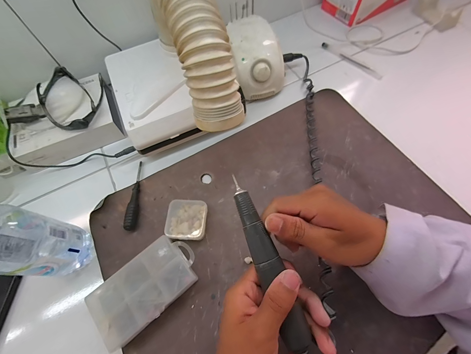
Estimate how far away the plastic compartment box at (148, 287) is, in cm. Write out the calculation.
Opposite edges: (98, 329), (192, 249)
Real size across the line of sight ≈ 15.7 cm
Apparent size = √((192 − 98)² + (329 − 249)²) = 123 px
Focal length ≈ 220 px
Distance = focal length × real size / apparent size = 220 × 15.7 / 123 = 28.1 cm
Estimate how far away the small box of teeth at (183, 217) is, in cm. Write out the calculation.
Opposite edges: (165, 220), (206, 220)
Real size across the line of sight ≈ 5.9 cm
Apparent size = 206 − 165 = 41 px
Distance = focal length × real size / apparent size = 220 × 5.9 / 41 = 31.7 cm
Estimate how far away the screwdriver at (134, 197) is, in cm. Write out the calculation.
Opposite edges: (141, 161), (128, 231)
Real size across the line of sight ≈ 11.1 cm
Apparent size = √((141 − 128)² + (231 − 161)²) = 71 px
Distance = focal length × real size / apparent size = 220 × 11.1 / 71 = 34.4 cm
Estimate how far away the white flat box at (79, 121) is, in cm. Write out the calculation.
Opposite edges: (5, 149), (136, 149)
Real size across the line of sight ≈ 23.1 cm
Apparent size = 136 − 5 = 131 px
Distance = focal length × real size / apparent size = 220 × 23.1 / 131 = 38.8 cm
